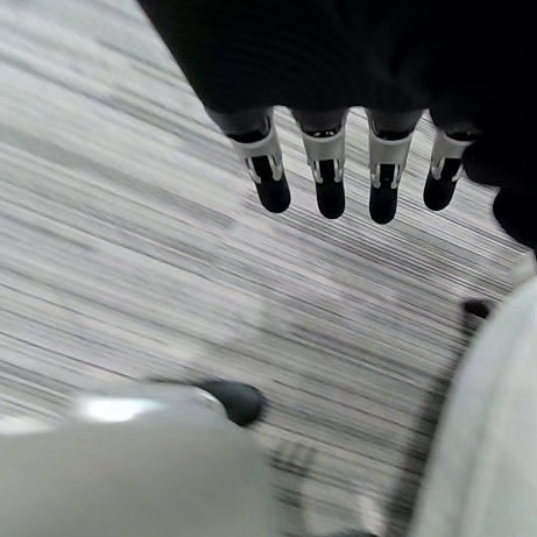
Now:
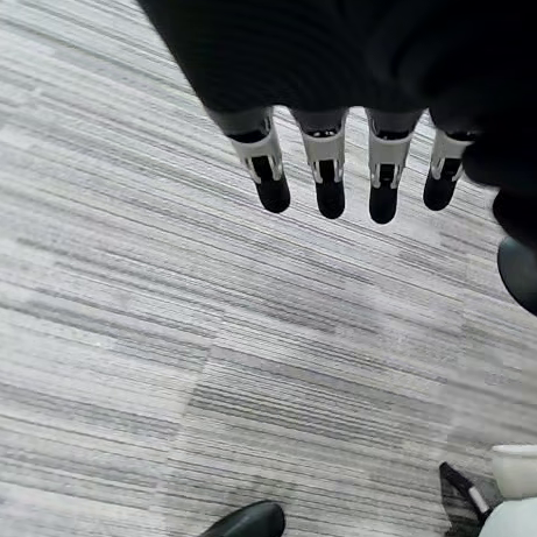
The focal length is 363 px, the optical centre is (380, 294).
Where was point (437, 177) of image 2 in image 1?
on the gripper
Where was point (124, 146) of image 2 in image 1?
out of view
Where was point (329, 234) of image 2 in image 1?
hidden
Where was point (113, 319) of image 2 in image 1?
[181, 119]
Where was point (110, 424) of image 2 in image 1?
[178, 203]
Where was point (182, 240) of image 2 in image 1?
hidden
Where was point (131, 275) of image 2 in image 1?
hidden
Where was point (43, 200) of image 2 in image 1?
[123, 10]
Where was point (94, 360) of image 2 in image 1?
[166, 150]
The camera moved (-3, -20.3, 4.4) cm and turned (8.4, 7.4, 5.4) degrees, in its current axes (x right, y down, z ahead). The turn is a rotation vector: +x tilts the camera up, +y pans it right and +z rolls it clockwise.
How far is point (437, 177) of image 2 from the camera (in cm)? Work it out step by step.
Same point in image 1: it moves with the camera, so can't triangulate
Depth ~ 15.7 cm
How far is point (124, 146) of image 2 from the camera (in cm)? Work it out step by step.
Same point in image 1: out of view, so can't triangulate
Depth ~ 65.7 cm
